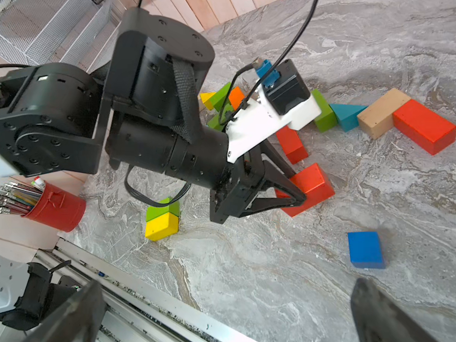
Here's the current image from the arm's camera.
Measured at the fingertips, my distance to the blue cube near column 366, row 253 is twenty-four centimetres.
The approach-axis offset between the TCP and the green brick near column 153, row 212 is thirty-three centimetres.
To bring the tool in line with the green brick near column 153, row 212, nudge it left.
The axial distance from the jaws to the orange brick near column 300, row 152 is twenty-nine centimetres.
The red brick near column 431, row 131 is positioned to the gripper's right.
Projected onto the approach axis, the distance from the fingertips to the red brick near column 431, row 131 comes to twenty-one centimetres.
